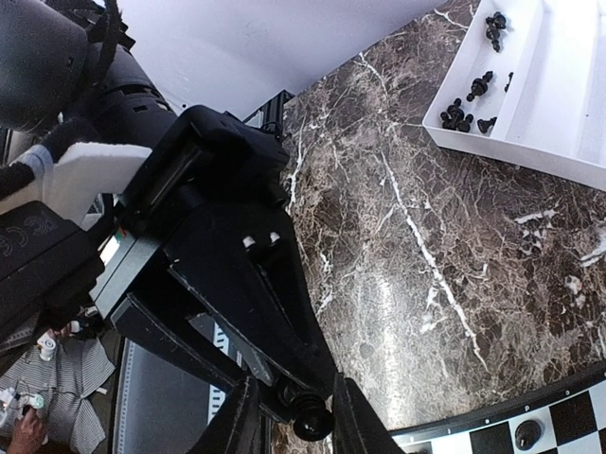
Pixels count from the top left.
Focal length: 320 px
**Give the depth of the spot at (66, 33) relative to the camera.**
9.1 centimetres.

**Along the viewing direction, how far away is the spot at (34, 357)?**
76.6 centimetres.

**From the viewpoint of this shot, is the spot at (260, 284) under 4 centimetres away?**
No.

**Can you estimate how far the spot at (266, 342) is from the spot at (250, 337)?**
0.6 centimetres.

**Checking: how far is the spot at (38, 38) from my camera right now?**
7.8 centimetres.

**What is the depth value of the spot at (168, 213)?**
9.6 centimetres.

